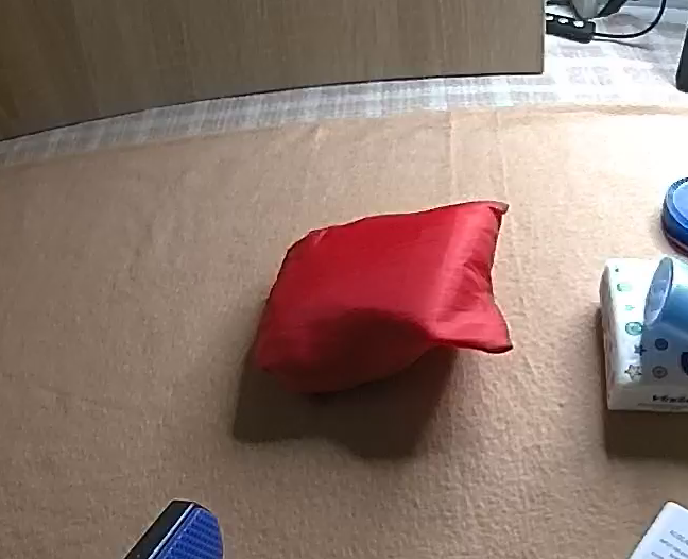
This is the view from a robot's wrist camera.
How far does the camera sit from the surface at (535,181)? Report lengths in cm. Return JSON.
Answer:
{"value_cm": 39.7}
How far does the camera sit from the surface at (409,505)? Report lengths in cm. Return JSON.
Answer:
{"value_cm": 27.5}
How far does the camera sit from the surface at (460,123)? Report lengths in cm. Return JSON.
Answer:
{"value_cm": 44.5}
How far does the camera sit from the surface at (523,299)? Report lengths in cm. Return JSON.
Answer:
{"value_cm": 33.7}
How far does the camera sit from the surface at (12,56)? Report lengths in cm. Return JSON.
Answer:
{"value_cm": 51.9}
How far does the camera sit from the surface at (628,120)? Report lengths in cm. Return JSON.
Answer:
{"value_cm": 42.4}
